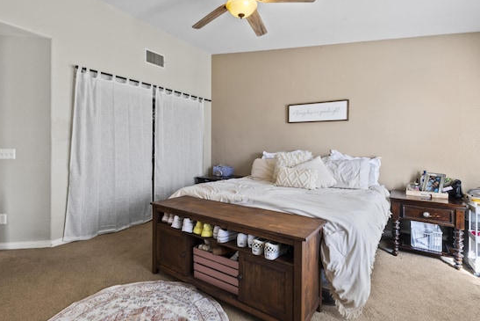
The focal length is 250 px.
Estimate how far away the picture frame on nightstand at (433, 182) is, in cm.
289.5
